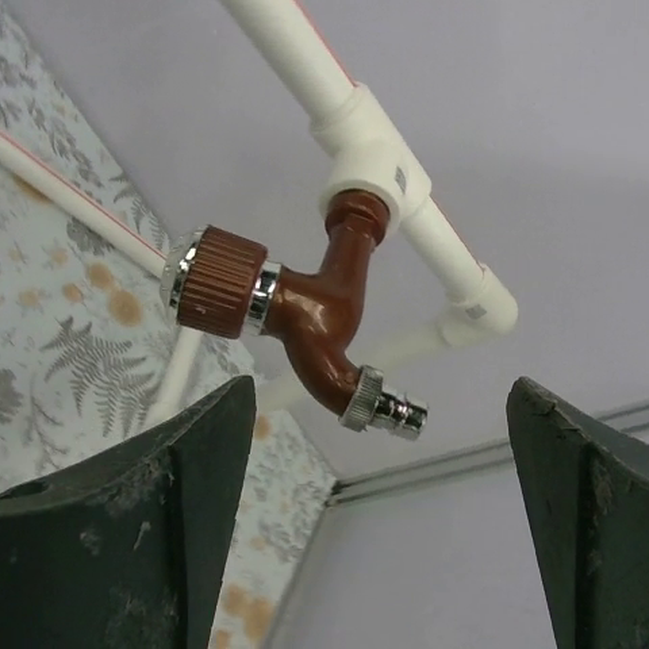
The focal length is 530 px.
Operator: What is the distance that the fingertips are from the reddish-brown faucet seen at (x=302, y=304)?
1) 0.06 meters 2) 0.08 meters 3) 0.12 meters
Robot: 1
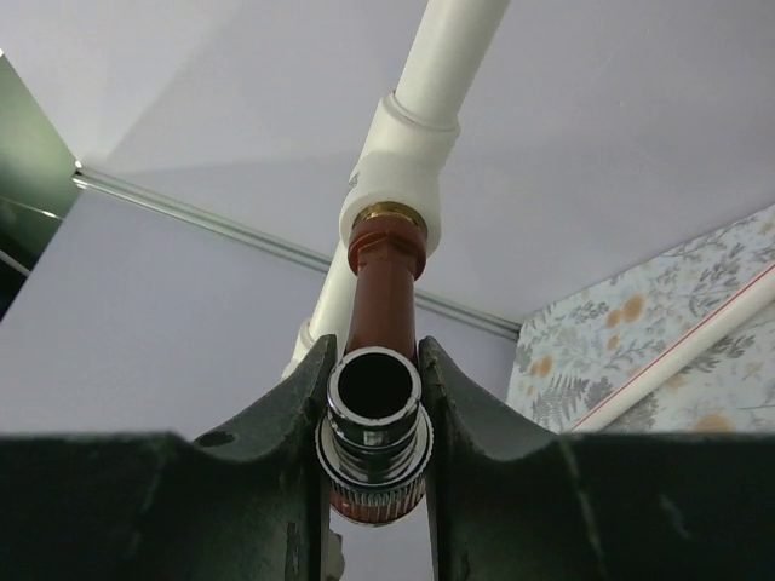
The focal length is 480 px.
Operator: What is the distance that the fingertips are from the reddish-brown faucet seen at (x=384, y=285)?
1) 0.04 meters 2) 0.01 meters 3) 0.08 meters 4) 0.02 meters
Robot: 4
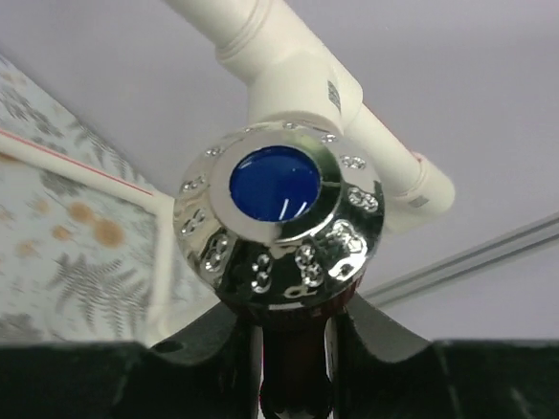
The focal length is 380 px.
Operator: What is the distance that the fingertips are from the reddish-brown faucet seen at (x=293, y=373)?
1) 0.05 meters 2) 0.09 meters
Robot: 1
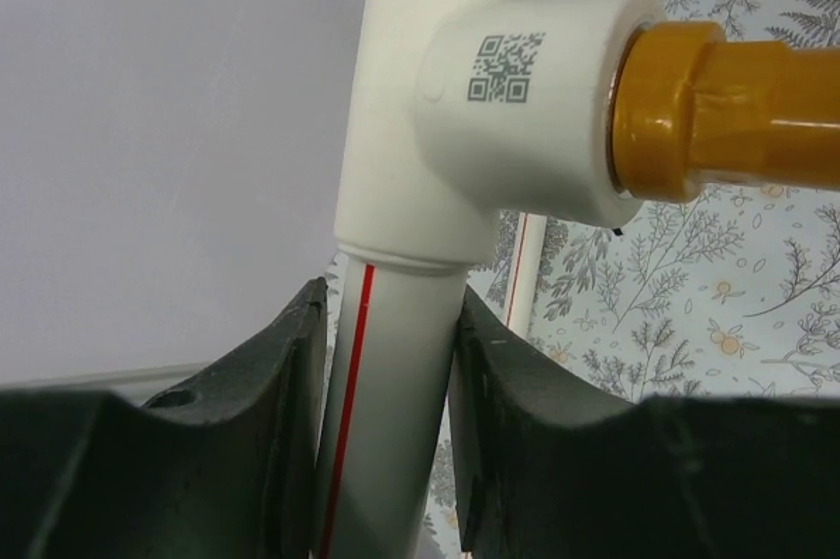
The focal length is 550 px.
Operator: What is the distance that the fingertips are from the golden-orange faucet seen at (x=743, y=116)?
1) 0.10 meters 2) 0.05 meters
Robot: 1
